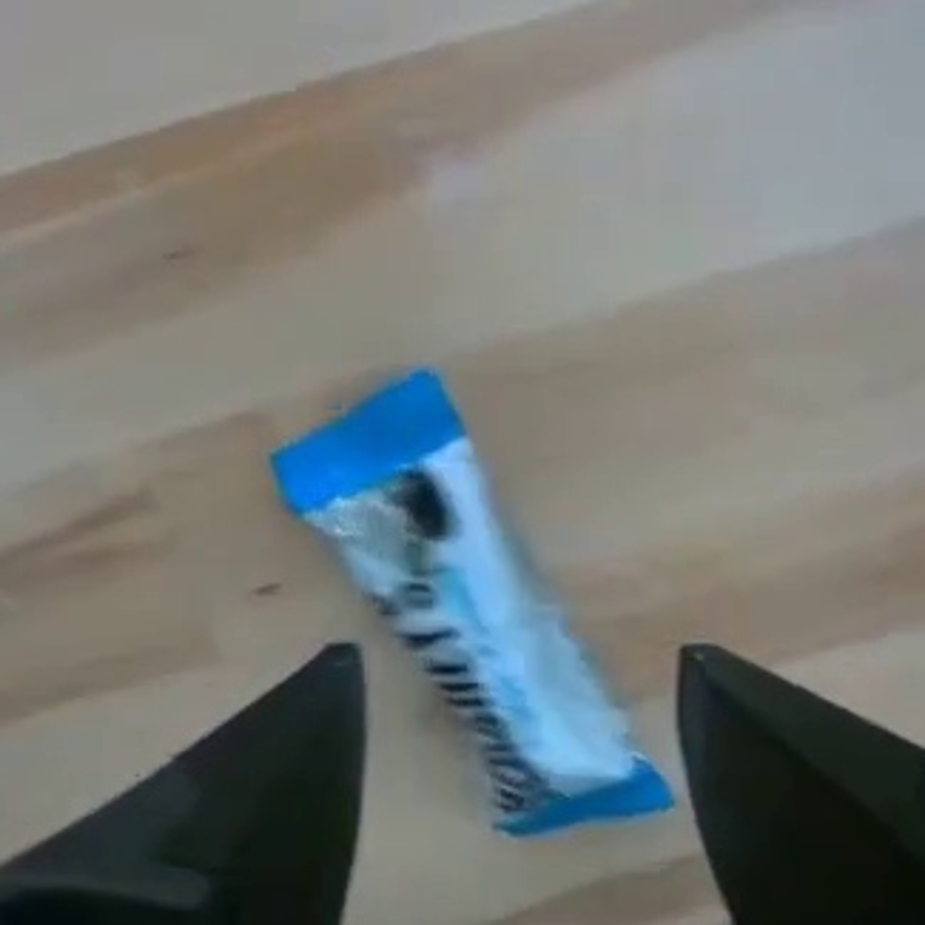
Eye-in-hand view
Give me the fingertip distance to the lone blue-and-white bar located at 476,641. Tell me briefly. Distance is 5.0 centimetres.
